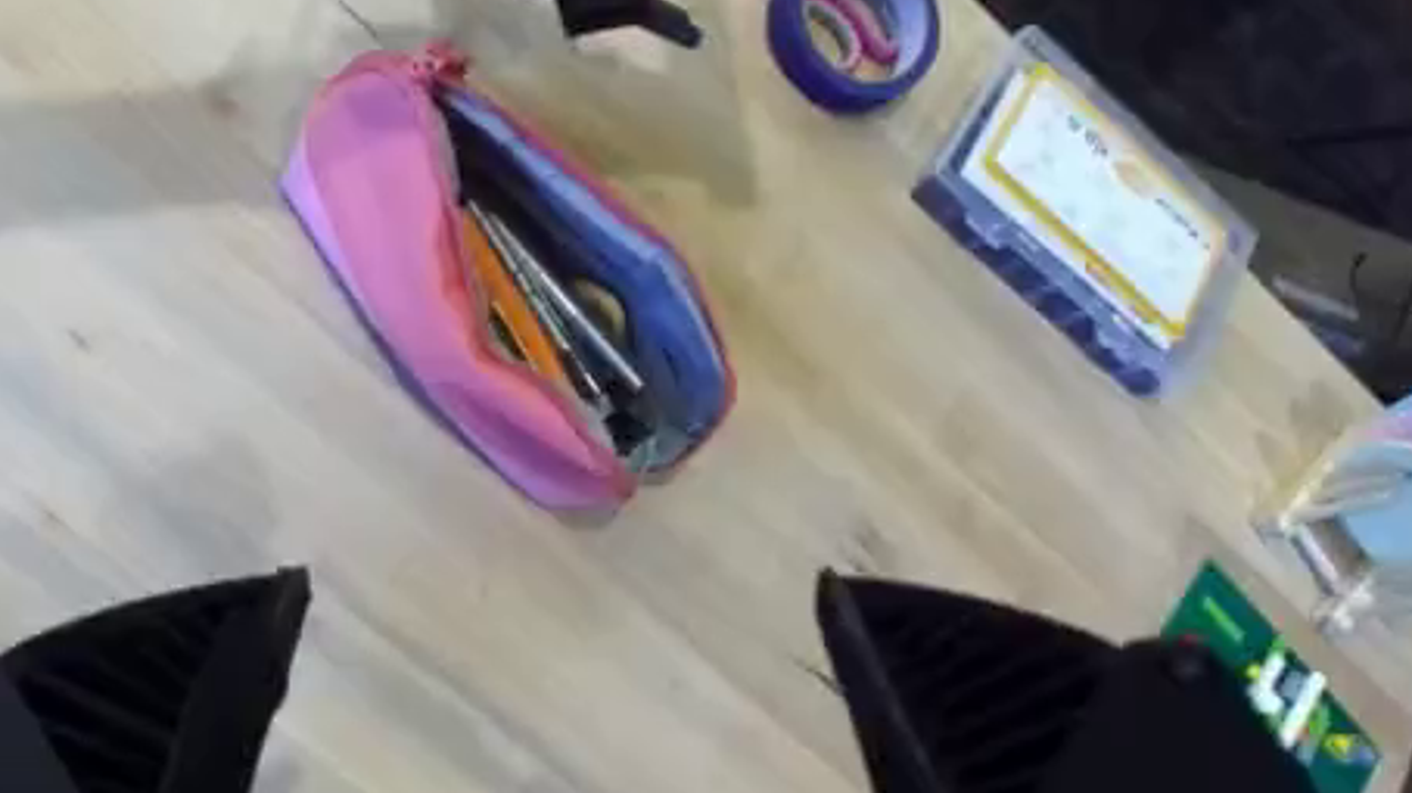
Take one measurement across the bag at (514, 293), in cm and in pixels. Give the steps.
Actual size ≈ 22.6 cm
Opposite edges: (312, 103), (685, 455)
Size in pixels = √((685 - 312)² + (455 - 103)²) = 513 px
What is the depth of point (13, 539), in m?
0.452
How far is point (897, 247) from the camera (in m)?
0.640
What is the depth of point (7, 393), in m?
0.464
